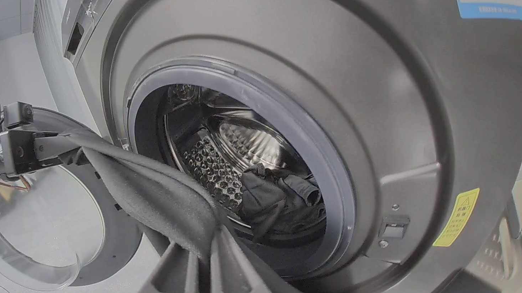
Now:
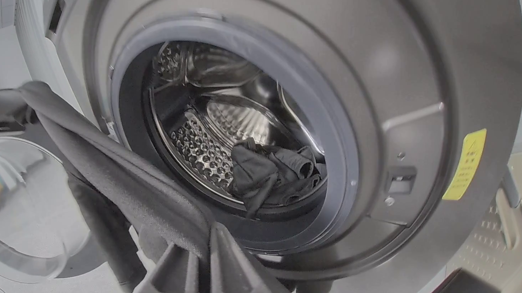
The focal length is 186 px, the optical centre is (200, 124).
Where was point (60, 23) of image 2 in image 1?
[79, 47]
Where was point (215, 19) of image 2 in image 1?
[227, 72]
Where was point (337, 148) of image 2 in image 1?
[336, 197]
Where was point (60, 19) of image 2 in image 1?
[79, 43]
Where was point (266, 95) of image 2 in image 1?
hidden
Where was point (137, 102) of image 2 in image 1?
[151, 127]
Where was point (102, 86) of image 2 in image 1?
[119, 112]
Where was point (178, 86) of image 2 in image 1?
[192, 105]
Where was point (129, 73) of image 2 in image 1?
[145, 103]
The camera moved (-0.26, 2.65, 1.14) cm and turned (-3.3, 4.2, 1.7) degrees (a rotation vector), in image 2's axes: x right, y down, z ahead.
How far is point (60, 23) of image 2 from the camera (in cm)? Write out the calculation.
Same point in image 1: (79, 47)
Lens distortion: too large to triangulate
Depth ~ 25.3 cm
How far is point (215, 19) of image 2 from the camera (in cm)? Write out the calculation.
Same point in image 1: (227, 72)
Lens distortion: too large to triangulate
Depth ~ 12.0 cm
